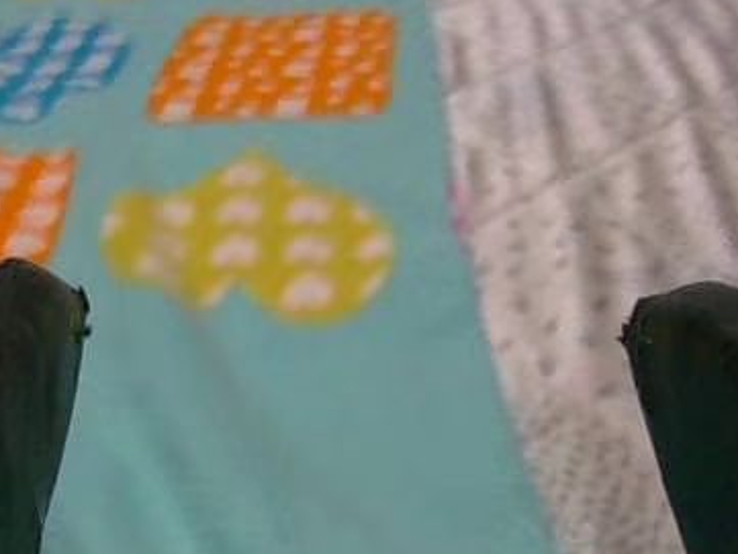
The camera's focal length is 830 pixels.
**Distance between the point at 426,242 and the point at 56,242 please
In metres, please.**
about 0.160 meters

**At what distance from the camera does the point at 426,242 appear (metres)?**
about 0.349 meters

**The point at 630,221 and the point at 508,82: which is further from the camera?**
the point at 508,82

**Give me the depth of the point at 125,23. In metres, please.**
about 0.532 meters

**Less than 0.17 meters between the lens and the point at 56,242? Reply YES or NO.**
NO

